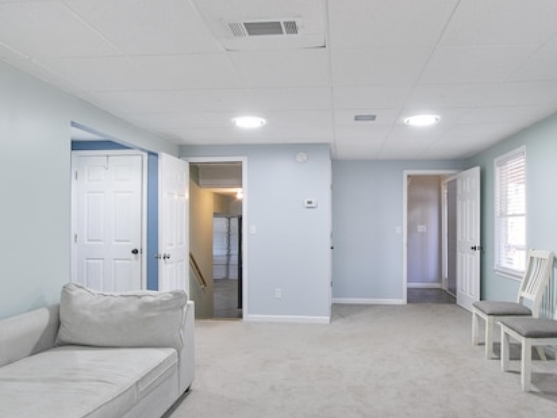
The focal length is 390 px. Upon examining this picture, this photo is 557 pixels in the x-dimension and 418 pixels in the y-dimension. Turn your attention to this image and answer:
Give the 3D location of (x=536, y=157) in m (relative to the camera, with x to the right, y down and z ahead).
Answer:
(2.70, -0.54, 3.73)

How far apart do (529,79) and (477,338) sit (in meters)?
2.69

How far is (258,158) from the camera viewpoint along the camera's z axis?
5.22 m

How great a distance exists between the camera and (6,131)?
109 inches

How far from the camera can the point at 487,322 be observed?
135 inches

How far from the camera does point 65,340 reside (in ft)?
9.24

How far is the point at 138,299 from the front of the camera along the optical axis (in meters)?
2.82

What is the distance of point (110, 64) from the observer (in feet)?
8.83

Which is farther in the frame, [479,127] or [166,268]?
[166,268]

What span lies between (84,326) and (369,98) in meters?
2.67

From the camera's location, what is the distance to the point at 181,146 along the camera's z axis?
5464mm

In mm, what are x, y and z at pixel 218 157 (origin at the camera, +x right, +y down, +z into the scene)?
(-765, -685, 5344)

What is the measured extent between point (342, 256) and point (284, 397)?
363cm

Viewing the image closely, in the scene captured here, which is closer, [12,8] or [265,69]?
[12,8]

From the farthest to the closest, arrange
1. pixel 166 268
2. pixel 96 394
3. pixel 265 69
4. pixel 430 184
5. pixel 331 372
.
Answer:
pixel 430 184
pixel 166 268
pixel 331 372
pixel 265 69
pixel 96 394

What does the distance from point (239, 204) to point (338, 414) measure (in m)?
5.87

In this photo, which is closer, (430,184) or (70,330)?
(70,330)

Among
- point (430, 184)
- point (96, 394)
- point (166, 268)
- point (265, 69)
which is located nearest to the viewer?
point (96, 394)

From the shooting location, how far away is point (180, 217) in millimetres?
5166

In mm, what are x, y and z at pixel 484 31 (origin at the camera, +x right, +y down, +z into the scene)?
(1116, -957, 1964)

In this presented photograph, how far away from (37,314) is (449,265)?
6468 millimetres

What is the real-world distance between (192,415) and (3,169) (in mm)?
1997

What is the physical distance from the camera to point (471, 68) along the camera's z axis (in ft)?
7.97
